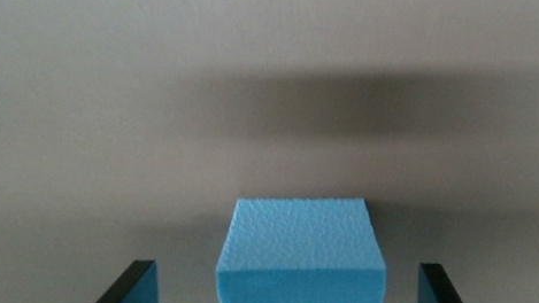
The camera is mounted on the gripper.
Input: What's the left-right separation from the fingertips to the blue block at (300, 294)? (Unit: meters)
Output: 0.005 to the right
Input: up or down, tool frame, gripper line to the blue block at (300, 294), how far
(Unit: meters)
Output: 0.001 down
